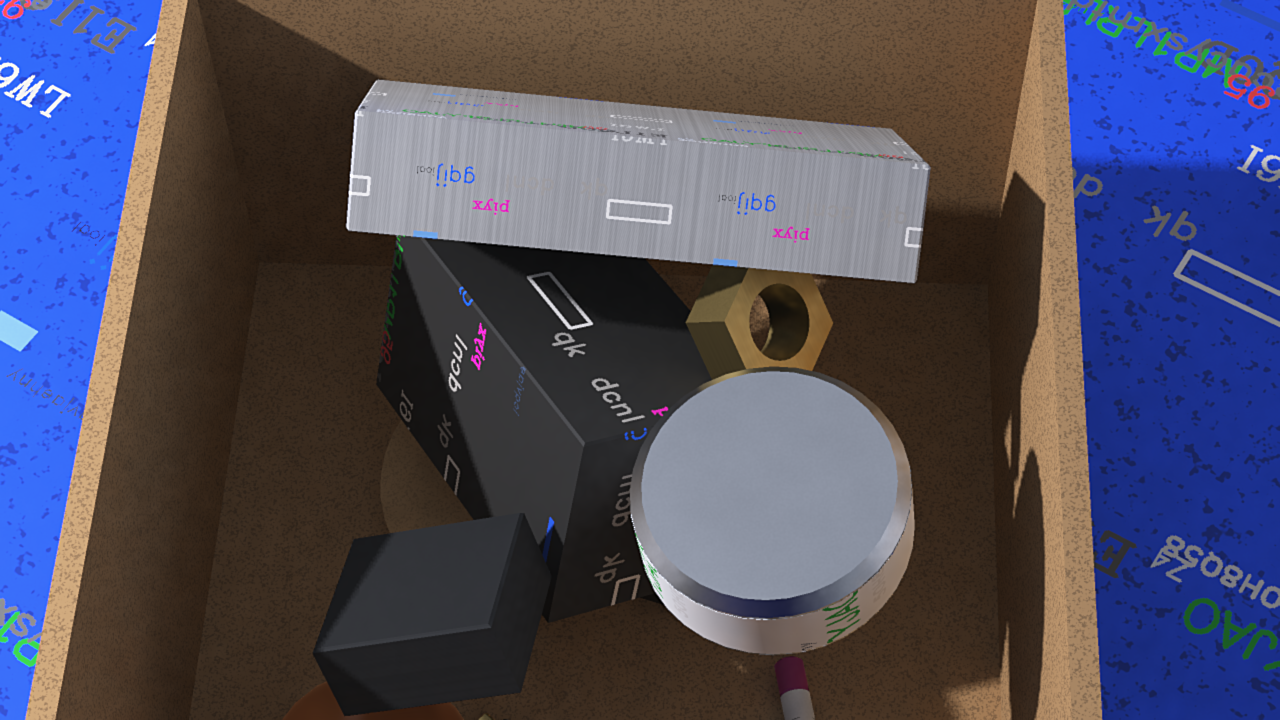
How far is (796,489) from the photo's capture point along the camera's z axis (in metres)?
0.777

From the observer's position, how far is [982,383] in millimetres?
981

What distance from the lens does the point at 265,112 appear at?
93.6cm

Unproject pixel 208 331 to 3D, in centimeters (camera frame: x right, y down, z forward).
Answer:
(-15.3, -1.0, 92.2)

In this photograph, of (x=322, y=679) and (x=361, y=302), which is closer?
(x=322, y=679)

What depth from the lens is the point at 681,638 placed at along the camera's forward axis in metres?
0.924

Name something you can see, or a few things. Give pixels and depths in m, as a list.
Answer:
- block (434, 615): 0.793 m
- box (539, 393): 0.820 m

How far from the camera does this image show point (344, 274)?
1012 millimetres

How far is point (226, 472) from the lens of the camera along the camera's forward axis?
3.160 ft

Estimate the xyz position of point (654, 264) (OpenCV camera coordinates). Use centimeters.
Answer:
(0.6, -3.7, 100.4)

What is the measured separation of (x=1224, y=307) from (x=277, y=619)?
37.9 cm

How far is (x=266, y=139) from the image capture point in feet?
3.114

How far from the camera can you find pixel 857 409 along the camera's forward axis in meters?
0.789

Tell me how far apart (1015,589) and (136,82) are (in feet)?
1.412

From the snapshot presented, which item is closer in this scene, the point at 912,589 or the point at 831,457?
the point at 831,457

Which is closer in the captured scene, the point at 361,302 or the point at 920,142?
the point at 920,142

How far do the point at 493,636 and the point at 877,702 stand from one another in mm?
183

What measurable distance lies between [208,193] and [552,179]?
16.9 centimetres
